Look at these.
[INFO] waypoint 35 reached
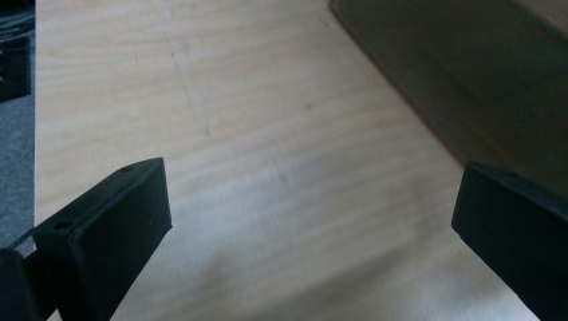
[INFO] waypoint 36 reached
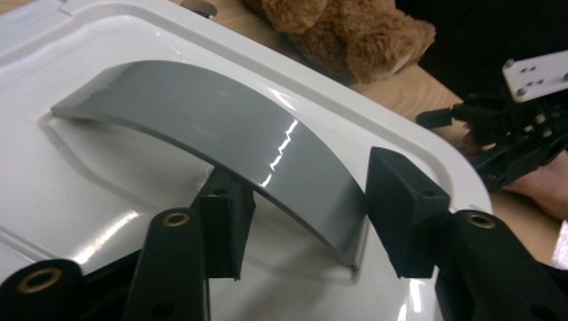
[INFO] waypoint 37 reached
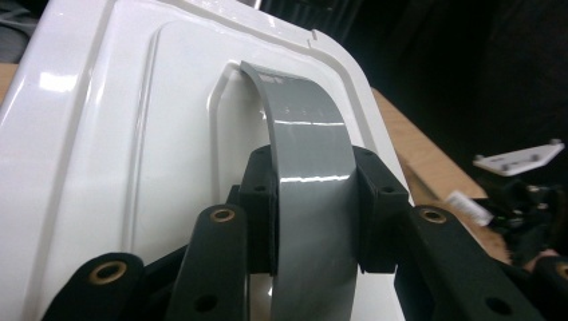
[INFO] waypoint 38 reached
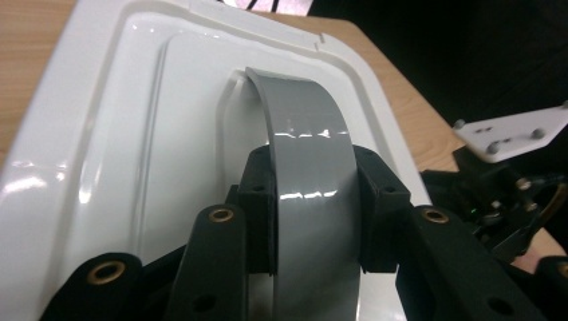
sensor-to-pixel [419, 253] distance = 6 cm.
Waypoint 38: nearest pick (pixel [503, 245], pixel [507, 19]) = Pixel [503, 245].
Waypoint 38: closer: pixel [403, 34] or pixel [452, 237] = Pixel [452, 237].
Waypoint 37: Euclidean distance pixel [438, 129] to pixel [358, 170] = 155 cm.
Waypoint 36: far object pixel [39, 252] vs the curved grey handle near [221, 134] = Pixel [39, 252].
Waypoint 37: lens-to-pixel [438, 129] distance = 143 cm.
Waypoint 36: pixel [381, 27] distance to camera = 28 cm.
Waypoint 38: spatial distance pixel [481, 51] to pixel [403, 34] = 34 cm.
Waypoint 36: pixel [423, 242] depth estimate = 8 cm.
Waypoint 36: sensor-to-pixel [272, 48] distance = 39 cm.
